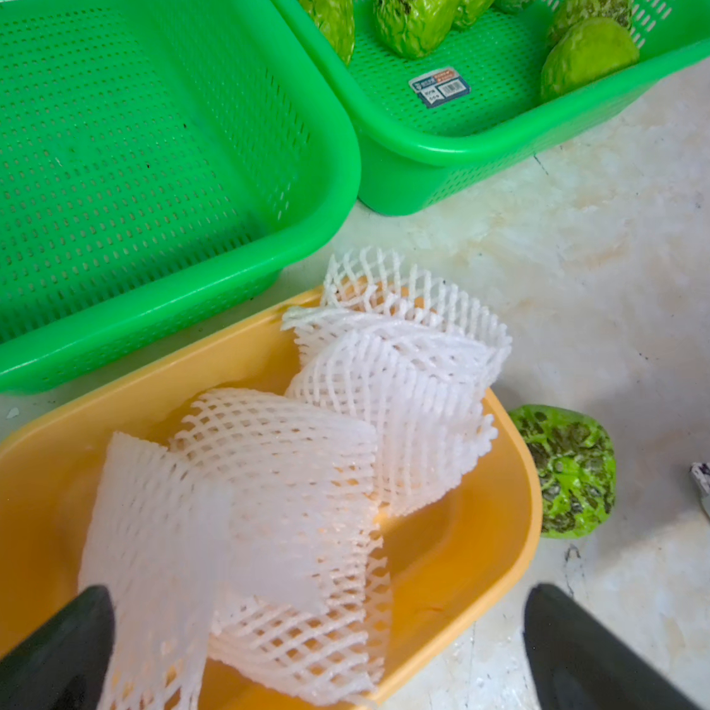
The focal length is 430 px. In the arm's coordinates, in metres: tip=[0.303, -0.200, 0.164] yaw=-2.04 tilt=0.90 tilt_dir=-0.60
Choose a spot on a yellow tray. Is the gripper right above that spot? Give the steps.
Yellow tray: at (460, 548)
Where the gripper would land: (286, 593)
Error right in the picture ≈ 0.100 m
Error up in the picture ≈ 0.018 m
Picture right, in the arm's axes = (cos(yaw), sin(yaw)) = (cos(-2.04), sin(-2.04)) = (-0.452, -0.892)
Picture up, in the arm's axes = (-sin(yaw), cos(yaw)) = (0.892, -0.452)
Move = error right · picture right + error up · picture up = 0.100 · (-0.452, -0.892) + 0.018 · (0.892, -0.452) = (-0.029, -0.097) m
New position = tip + move = (0.303, -0.200) + (-0.029, -0.097) = (0.274, -0.297) m
Length of the move = √((-0.029)² + (-0.097)²) = 0.101 m
Lined up (within 0.02 m)? 0.101 ≥ 0.02, so no
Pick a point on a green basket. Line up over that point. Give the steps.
Green basket: at (2, 185)
Where the gripper would land: (286, 593)
Error right in the picture ≈ -0.194 m
Error up in the picture ≈ 0.232 m
Picture right, in the arm's axes = (cos(yaw), sin(yaw)) = (cos(-2.04), sin(-2.04)) = (-0.452, -0.892)
Picture up, in the arm's axes = (-sin(yaw), cos(yaw)) = (0.892, -0.452)
Move = error right · picture right + error up · picture up = -0.194 · (-0.452, -0.892) + 0.232 · (0.892, -0.452) = (0.295, 0.068) m
New position = tip + move = (0.303, -0.200) + (0.295, 0.068) = (0.598, -0.132) m
Length of the move = √(0.295² + 0.068²) = 0.303 m
Lined up before the move (within 0.02 m)? 0.303 ≥ 0.02, so no
